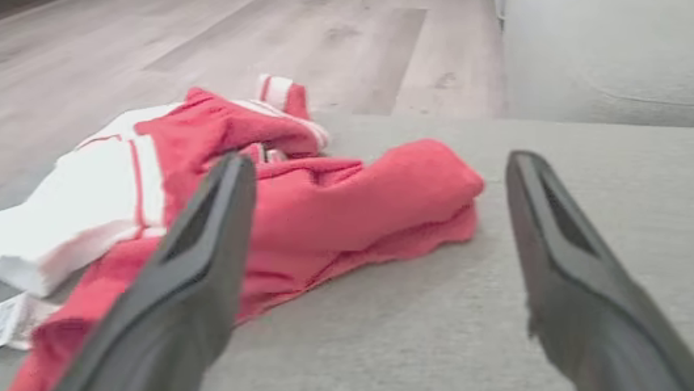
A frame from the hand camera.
The image puts the garment at (x=349, y=204) at a depth of two hundred seventy-eight millimetres.
Between point (x=311, y=13) and point (x=570, y=314), the object deeper in the scene is point (x=311, y=13).
From point (x=576, y=54) to the garment at (x=349, y=204) it is five hundred eighty-two millimetres.
Weighing point (x=54, y=33) against point (x=26, y=156) for camera distance, the nearer is point (x=26, y=156).
Looking through the camera, point (x=576, y=54) is about seven hundred fifty-seven millimetres away.
